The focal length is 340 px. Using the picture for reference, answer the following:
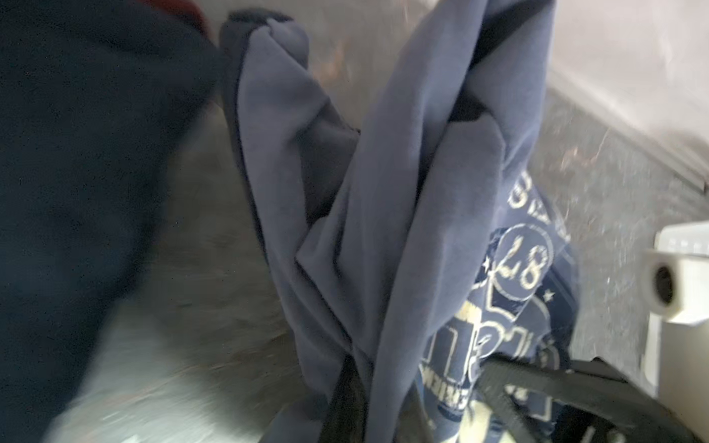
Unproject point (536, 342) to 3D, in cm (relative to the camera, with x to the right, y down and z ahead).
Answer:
(9.1, 5.5, 16.8)

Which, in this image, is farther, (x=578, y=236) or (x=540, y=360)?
(x=578, y=236)

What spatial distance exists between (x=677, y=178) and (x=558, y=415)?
49.3cm

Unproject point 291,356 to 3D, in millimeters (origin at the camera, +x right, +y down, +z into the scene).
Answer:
(-34, 69, 198)

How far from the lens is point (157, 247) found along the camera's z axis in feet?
0.53

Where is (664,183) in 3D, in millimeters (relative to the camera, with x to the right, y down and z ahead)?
(430, -49, 438)

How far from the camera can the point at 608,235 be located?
1.216 ft

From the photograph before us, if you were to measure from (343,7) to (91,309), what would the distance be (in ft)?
0.60

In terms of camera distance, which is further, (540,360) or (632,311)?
(632,311)

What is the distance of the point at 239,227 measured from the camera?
0.579 ft

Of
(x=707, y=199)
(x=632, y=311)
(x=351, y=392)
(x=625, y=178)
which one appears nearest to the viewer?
(x=351, y=392)

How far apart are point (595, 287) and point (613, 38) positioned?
24.1cm

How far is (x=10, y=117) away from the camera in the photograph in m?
0.13

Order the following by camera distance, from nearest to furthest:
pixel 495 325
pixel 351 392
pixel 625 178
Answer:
pixel 351 392, pixel 495 325, pixel 625 178

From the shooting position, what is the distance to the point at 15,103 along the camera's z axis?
12.9 cm

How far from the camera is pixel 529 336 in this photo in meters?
0.17

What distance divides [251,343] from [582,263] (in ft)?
1.10

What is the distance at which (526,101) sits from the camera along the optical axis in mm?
80

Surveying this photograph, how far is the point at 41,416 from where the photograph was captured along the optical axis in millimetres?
148

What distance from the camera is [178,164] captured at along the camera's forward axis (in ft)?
0.52

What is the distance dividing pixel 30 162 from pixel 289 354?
0.14 metres

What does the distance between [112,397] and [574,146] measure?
0.39 metres

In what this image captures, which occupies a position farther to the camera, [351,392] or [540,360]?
[540,360]
